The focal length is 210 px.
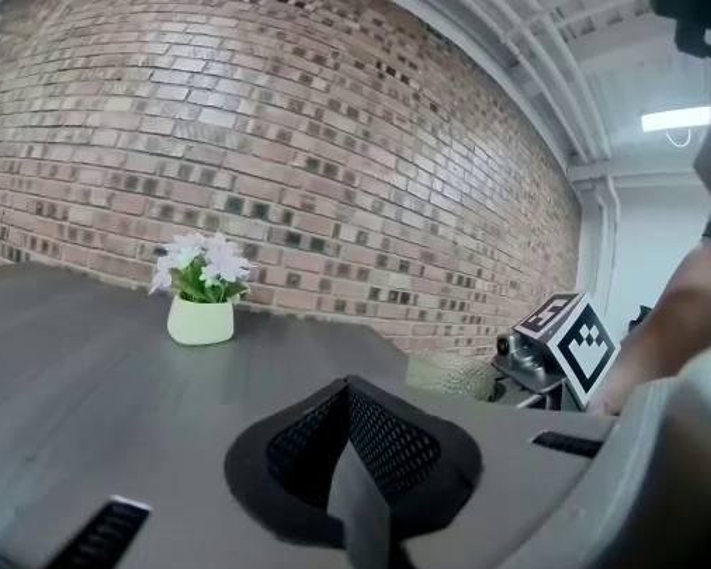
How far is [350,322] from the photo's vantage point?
73.8 centimetres

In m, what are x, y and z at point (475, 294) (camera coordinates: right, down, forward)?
(0.615, 0.057, 1.012)

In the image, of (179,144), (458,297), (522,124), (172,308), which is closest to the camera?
(172,308)

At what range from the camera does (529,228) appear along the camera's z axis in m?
1.198

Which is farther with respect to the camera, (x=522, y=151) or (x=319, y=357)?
(x=522, y=151)

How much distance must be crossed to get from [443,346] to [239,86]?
4.287 feet

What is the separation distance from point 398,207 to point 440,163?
316 mm

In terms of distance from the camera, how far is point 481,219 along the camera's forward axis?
3.121 ft

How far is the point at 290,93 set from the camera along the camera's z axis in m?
0.513

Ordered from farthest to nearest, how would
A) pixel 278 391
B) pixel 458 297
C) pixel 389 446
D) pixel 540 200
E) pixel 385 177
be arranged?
pixel 540 200 > pixel 458 297 > pixel 385 177 > pixel 278 391 > pixel 389 446

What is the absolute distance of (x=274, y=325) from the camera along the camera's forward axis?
540 mm

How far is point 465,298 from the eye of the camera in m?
0.980

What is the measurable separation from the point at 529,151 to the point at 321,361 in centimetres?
189.1

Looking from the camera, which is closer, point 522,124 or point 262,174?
point 262,174

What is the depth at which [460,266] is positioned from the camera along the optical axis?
92.7 cm

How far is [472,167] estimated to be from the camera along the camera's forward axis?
34.72 inches

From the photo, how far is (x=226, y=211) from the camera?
520 mm

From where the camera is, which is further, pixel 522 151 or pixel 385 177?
pixel 522 151

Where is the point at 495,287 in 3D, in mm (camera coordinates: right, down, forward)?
(792, 25, 1087)

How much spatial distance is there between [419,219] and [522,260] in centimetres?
95.3

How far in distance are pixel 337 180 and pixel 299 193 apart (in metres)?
0.132

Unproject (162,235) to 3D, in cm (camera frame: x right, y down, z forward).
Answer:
(-53.7, -12.8, 45.5)

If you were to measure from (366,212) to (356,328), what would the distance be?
1.275 ft
